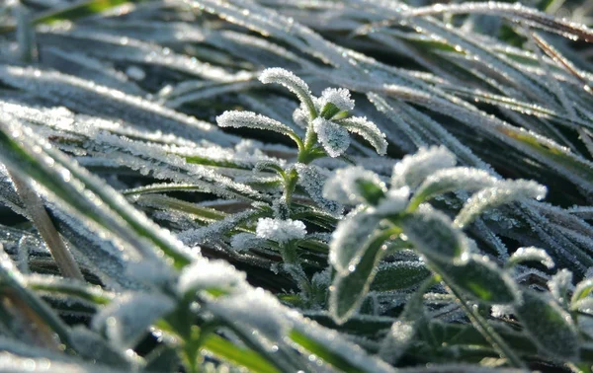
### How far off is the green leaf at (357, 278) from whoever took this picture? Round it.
6 in

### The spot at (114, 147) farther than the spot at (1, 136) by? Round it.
2 in

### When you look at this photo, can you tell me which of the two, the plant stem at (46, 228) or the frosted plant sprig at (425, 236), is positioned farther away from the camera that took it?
the plant stem

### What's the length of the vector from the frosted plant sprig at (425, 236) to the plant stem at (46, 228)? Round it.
3 in

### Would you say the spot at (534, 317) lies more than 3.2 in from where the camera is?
yes

